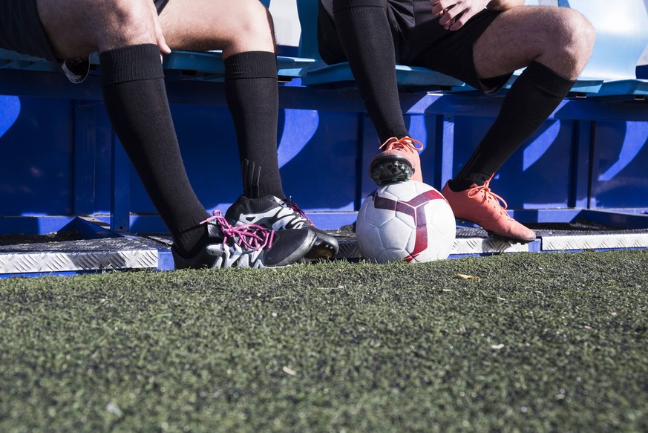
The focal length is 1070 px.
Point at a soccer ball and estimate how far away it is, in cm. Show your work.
Location: (405, 224)
Edges: (355, 225), (454, 223)
Span in pixels = √((454 - 355)² + (225 - 223)²) = 99 px
True span ≈ 22.2 cm
Distance = focal length · true span / span in pixels = 1070 · 22.2 / 99 = 239.9 cm
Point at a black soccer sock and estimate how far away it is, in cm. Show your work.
Location: (151, 139)
Edges: (119, 48), (193, 255)
Span in pixels = √((193 - 119)² + (255 - 48)²) = 220 px
True span ≈ 43.4 cm
Distance = focal length · true span / span in pixels = 1070 · 43.4 / 220 = 211.1 cm
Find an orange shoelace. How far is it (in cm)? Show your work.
Location: (402, 144)
Edges: (381, 144), (422, 145)
Span in pixels = √((422 - 381)² + (145 - 144)²) = 41 px
True span ≈ 9.4 cm
Distance = focal length · true span / span in pixels = 1070 · 9.4 / 41 = 245.3 cm
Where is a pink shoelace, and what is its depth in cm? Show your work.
Location: (243, 233)
Edges: (201, 221), (272, 243)
Span in pixels = √((272 - 201)² + (243 - 221)²) = 74 px
True span ≈ 15.6 cm
Distance = focal length · true span / span in pixels = 1070 · 15.6 / 74 = 225.6 cm
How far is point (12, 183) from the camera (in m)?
2.900
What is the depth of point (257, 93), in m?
2.378
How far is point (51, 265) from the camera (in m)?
2.246
